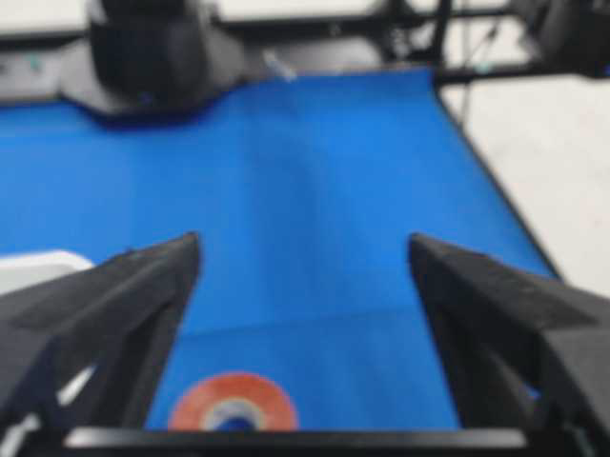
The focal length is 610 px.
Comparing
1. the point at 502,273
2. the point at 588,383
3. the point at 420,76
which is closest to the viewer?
the point at 588,383

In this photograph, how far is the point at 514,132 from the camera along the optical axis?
2.124 feet

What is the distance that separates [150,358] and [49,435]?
4.7 cm

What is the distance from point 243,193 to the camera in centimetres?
53.0

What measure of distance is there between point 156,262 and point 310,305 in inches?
12.92

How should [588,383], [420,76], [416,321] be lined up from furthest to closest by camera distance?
[420,76], [416,321], [588,383]

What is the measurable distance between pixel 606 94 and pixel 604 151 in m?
0.127

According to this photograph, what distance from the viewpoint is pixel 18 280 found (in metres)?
0.393

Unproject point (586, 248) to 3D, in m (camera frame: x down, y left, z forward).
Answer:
(0.021, -0.248, 0.512)

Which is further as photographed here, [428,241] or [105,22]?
[105,22]

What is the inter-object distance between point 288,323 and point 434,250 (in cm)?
31.1

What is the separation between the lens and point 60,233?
1.588 ft

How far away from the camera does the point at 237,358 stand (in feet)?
1.388

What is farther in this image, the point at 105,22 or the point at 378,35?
the point at 378,35

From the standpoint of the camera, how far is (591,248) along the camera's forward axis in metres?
0.513

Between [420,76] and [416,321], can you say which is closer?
[416,321]

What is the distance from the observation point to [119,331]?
4.39 inches

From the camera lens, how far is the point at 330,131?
23.19 inches

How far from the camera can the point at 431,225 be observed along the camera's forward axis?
498mm

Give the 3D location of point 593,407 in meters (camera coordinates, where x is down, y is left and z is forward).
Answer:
(0.026, -0.043, 0.086)

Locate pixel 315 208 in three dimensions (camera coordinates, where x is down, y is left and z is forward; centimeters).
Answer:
(-1.3, -1.9, 51.9)

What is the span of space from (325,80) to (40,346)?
1.949ft

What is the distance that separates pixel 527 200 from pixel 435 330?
45.3cm
